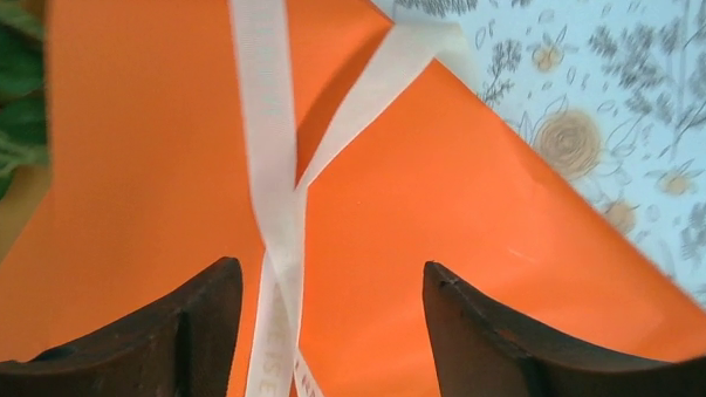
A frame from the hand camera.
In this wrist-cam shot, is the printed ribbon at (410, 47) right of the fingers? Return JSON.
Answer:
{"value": true}
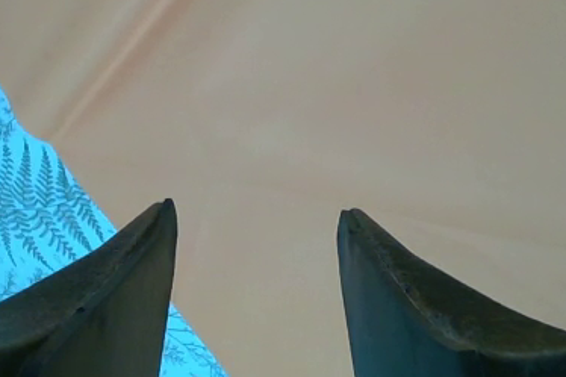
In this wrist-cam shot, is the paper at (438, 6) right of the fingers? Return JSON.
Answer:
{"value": true}
